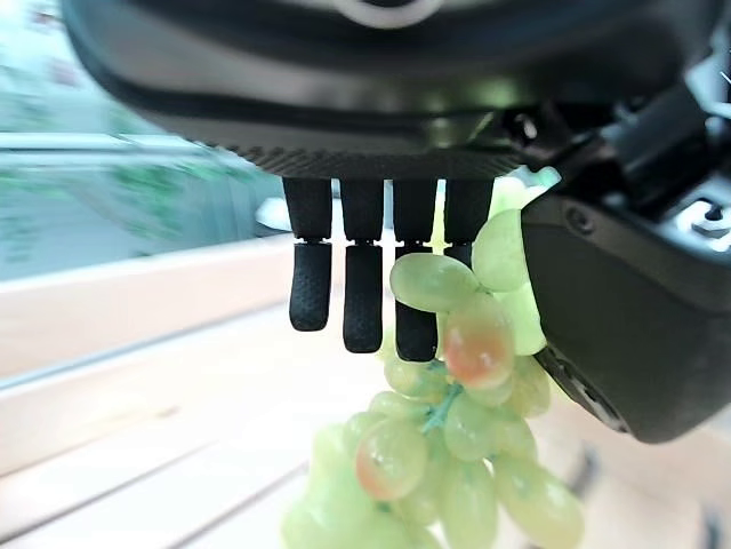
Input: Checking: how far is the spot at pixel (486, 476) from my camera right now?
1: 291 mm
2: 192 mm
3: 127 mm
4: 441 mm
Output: 3
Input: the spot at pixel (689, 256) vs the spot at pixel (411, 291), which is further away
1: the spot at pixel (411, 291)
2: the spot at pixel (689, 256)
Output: 1
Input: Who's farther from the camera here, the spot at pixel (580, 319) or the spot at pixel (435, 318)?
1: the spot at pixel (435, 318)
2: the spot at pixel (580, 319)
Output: 1
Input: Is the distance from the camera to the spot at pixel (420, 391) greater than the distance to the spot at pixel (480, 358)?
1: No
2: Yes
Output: 2
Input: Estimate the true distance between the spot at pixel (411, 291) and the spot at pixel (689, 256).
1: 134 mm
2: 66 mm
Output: 2
